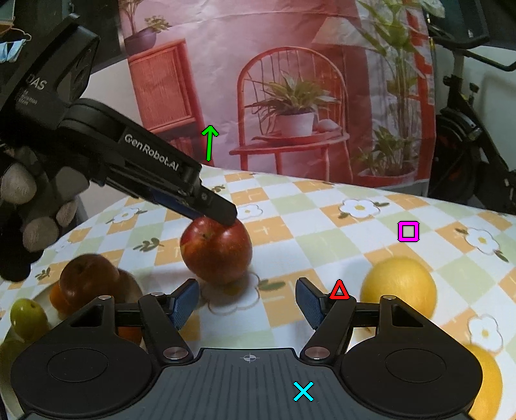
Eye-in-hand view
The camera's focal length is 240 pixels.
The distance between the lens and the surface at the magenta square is 9.3 inches.
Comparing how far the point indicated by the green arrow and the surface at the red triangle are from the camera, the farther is the point indicated by the green arrow.
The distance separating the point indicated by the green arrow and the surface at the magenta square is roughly 27.2 inches.
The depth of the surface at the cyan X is 1.6 inches.
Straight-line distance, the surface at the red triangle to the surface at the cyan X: 6.5 inches.
